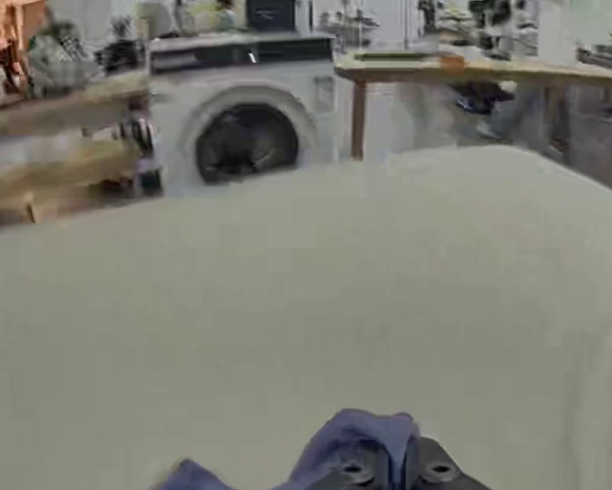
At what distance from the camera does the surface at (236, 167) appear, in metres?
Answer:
1.456
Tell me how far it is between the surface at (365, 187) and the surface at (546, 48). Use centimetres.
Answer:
159.8
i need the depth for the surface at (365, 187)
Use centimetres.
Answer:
81.5
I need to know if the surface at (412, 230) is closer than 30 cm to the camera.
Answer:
nope
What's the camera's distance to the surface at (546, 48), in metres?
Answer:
1.737
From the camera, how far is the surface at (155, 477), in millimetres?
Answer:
316
